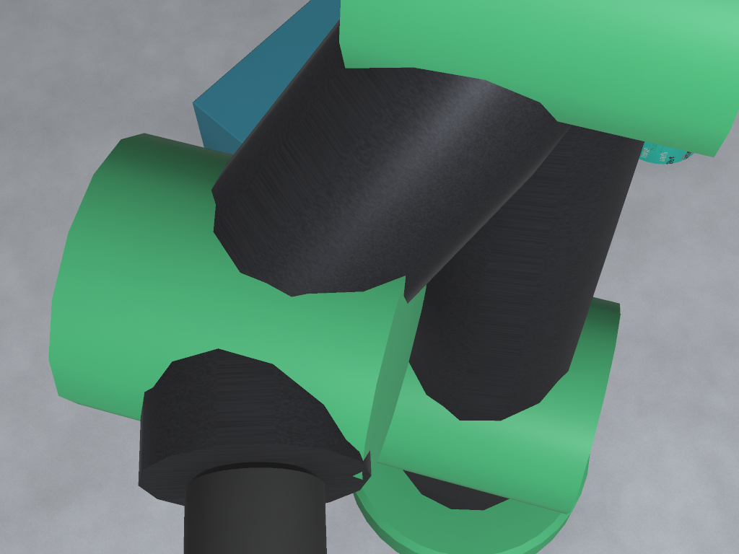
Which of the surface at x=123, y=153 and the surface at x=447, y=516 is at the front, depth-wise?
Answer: the surface at x=123, y=153
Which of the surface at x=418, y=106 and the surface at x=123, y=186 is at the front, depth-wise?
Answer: the surface at x=418, y=106
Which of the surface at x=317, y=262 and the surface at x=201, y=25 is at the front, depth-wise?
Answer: the surface at x=317, y=262
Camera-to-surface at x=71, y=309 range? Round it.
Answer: 44 cm
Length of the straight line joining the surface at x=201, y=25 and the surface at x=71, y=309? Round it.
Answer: 50 cm
